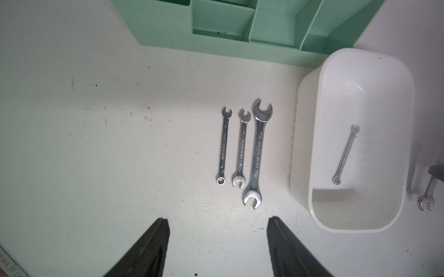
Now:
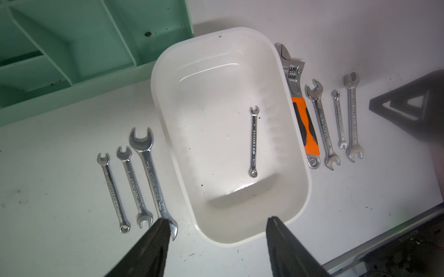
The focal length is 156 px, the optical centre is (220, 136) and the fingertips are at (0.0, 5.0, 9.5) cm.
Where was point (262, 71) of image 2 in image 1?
[379, 100]
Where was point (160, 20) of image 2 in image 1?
[320, 23]
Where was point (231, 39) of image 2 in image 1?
[382, 64]
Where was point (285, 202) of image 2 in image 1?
[353, 217]
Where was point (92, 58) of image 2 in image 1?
[263, 27]
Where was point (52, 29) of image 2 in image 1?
out of view
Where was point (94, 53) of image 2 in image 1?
[266, 25]
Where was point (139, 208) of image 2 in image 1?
[239, 167]
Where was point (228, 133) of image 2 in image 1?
[329, 137]
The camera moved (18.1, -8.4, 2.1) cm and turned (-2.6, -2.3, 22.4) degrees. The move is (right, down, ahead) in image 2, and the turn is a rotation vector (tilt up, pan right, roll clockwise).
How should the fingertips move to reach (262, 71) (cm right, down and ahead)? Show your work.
Same point in image 1: (379, 100)
Lens distortion: small
With the camera's turn undone = (379, 100) rotated by (2.6, 2.3, -22.4) degrees = (367, 28)
Parallax in x = 367 - 262 = 105 px
Pixels from centre = 367 - 220 = 147 px
Depth = (focal length × move right - pixels from centre × move ahead) / parallax = (156 × 18.1 - 147 × 2.1) / 105 = (2823.6 - 308.7) / 105 = 2514.9 / 105 = 24.0 cm
Right of the camera ≈ 6.5 cm
Down from the camera ≈ -9.4 cm
Offset = (right, down, depth) - fingertips = (6.5, -9.4, 24.0) - (0.0, 5.0, 9.5) = (6.5, -14.4, 14.5) cm
Would closing now pinch that exact spot? no
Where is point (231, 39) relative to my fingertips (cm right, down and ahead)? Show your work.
Same point in image 1: (382, 64)
Lens distortion: small
With the camera's turn undone = (382, 64) rotated by (2.6, 2.3, -22.4) degrees = (356, -10)
Parallax in x = 356 - 231 = 125 px
Pixels from centre = 356 - 220 = 136 px
Depth = (focal length × move right - pixels from centre × move ahead) / parallax = (156 × 18.1 - 136 × 2.1) / 125 = (2823.6 - 285.6) / 125 = 2538 / 125 = 20.3 cm
Right of the camera ≈ 1.4 cm
Down from the camera ≈ -12.0 cm
Offset = (right, down, depth) - fingertips = (1.4, -12.0, 20.3) - (0.0, 5.0, 9.5) = (1.4, -17.0, 10.8) cm
Would closing now pinch that exact spot? no
